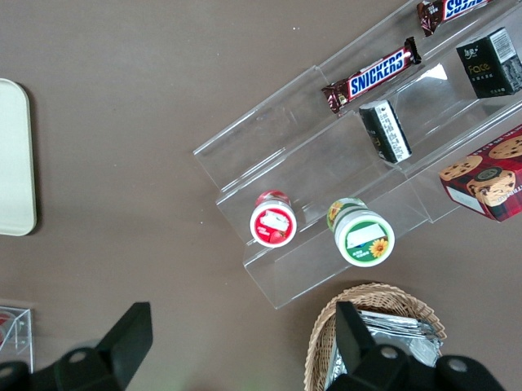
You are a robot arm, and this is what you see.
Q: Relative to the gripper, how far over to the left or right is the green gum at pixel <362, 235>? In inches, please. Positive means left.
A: -4.1
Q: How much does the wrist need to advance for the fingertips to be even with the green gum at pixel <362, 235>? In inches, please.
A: 5.9
